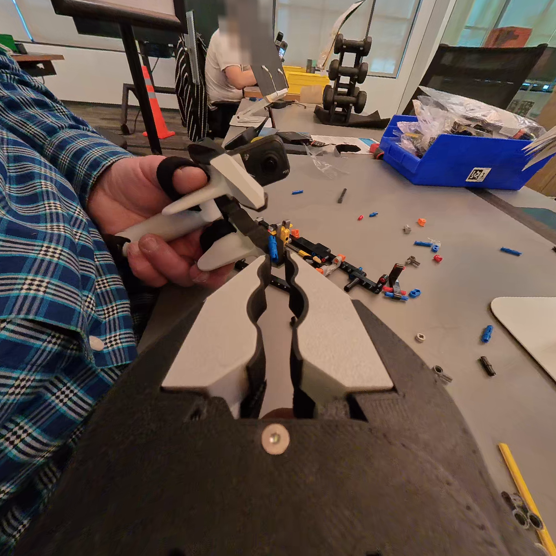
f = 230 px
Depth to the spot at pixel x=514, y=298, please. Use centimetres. 26.8 centimetres
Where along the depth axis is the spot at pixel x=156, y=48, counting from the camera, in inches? 108.0 inches
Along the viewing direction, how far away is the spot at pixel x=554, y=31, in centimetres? 361.5 centimetres
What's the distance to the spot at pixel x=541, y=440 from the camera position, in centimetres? 16.6 centimetres
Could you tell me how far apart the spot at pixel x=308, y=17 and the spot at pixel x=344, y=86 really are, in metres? 4.076 metres
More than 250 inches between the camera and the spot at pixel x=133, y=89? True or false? False
